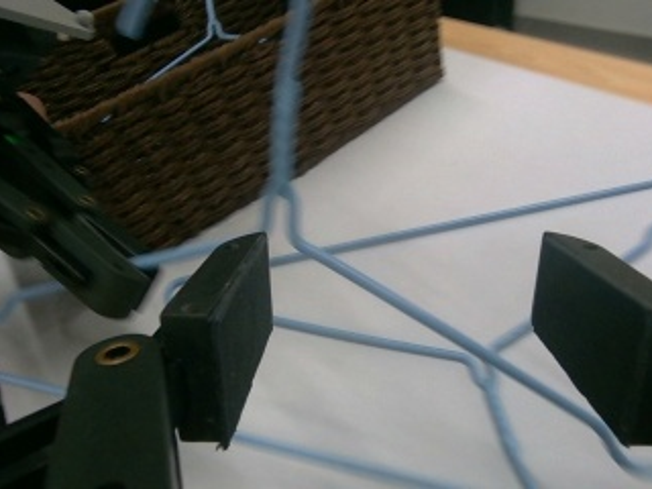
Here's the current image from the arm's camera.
How much is the distance from the surface at [445, 233] to the surface at [276, 335]? Measure in cm.
13
is the surface at [233, 257] further away than 5.6 centimetres from cam
Write 1 for yes and 0 for no.
1
Is the surface at [640, 408] less than 3 centimetres from the camera? Write 1 for yes and 0 for no.
0
So how far away from us is the surface at [445, 233] in this picture? Measure in cm.
30
